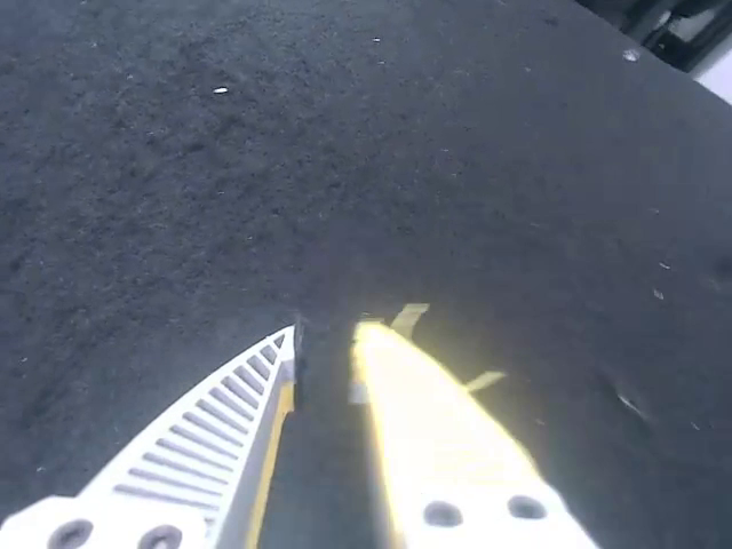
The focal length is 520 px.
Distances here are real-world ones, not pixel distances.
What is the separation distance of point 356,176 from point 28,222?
5.15 inches

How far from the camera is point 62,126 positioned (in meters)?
0.208

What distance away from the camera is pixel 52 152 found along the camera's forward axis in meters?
0.201

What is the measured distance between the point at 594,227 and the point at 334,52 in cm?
16.2

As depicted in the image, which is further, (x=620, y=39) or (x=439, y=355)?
(x=620, y=39)

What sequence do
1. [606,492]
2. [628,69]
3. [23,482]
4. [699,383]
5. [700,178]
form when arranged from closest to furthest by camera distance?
1. [23,482]
2. [606,492]
3. [699,383]
4. [700,178]
5. [628,69]

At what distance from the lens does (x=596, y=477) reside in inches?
7.89

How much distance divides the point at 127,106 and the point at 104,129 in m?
0.016

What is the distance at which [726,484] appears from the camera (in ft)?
0.708

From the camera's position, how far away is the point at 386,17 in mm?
304

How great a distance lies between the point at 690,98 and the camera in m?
0.358

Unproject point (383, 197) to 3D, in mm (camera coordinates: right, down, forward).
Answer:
(14, -32, 237)

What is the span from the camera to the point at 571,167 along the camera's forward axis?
28.5 centimetres

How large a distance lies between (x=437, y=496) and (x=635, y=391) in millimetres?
186

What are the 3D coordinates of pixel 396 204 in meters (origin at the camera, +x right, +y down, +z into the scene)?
(0.020, -0.029, 0.237)

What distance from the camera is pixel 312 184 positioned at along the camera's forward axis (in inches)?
9.03

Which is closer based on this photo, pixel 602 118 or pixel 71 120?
pixel 71 120

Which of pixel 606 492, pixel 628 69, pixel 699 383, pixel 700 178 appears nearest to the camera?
pixel 606 492

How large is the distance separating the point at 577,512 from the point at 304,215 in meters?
0.155

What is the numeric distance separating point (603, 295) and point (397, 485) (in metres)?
0.202

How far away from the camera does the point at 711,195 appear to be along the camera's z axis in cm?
30.9

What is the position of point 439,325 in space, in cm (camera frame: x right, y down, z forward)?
(3.5, 2.4, 21.2)

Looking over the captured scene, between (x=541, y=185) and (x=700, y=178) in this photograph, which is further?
(x=700, y=178)
